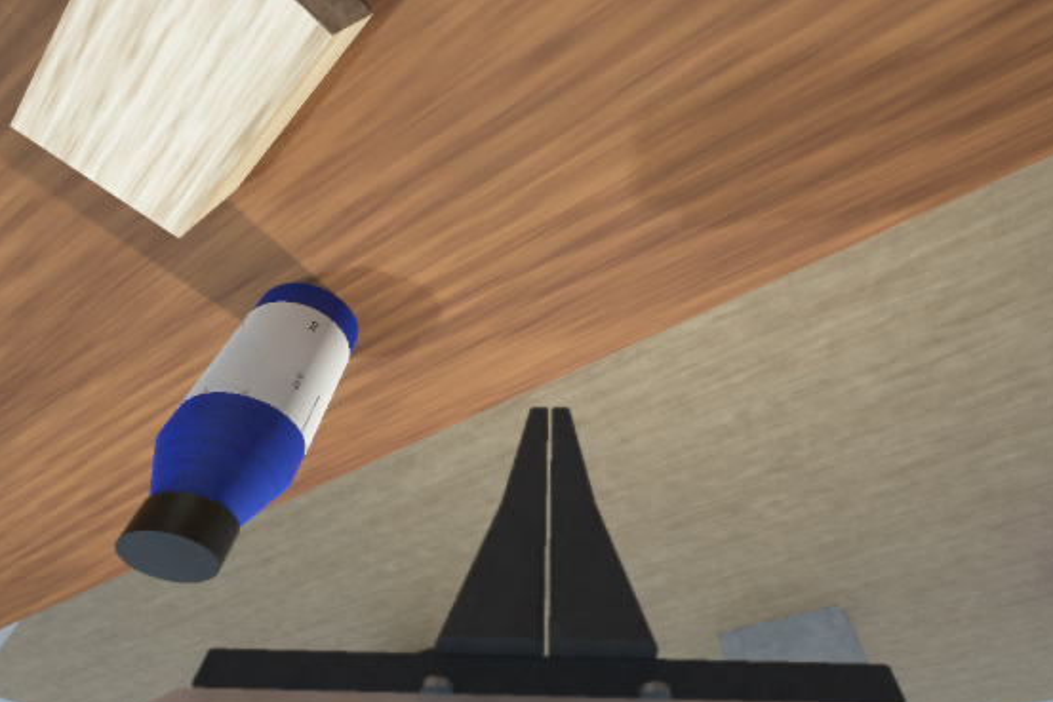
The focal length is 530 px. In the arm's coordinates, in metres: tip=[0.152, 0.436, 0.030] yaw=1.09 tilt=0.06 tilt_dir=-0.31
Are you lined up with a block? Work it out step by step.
Block: at (185, 42)
Where the gripper would land: (549, 242)
Offset right in the picture ≈ -0.101 m
Offset up in the picture ≈ 0.086 m
Picture right, in the arm's axes = (cos(yaw), sin(yaw)) = (cos(1.09), sin(1.09)) = (0.462, 0.887)
Picture up, in the arm's axes = (-sin(yaw), cos(yaw)) = (-0.887, 0.462)
Move = offset right × picture right + offset up × picture up = -0.101 × (0.462, 0.887) + 0.086 × (-0.887, 0.462) = (-0.123, -0.050) m
New position = tip + move = (0.152, 0.436) + (-0.123, -0.050) = (0.029, 0.386) m
Length of the move = √((-0.123)² + (-0.050)²) = 0.133 m
Lined up (within 0.02 m)? 0.133 ≥ 0.02, so no
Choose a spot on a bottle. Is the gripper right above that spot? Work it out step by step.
Bottle: at (240, 432)
Where the gripper would land: (549, 242)
Offset right in the picture ≈ -0.102 m
Offset up in the picture ≈ -0.026 m
Picture right, in the arm's axes = (cos(yaw), sin(yaw)) = (cos(1.09), sin(1.09)) = (0.462, 0.887)
Picture up, in the arm's axes = (-sin(yaw), cos(yaw)) = (-0.887, 0.462)
Move = offset right × picture right + offset up × picture up = -0.102 × (0.462, 0.887) + (-0.026) × (-0.887, 0.462) = (-0.024, -0.102) m
New position = tip + move = (0.152, 0.436) + (-0.024, -0.102) = (0.128, 0.334) m
Length of the move = √((-0.024)² + (-0.102)²) = 0.105 m
Lined up (within 0.02 m)? 0.105 ≥ 0.02, so no
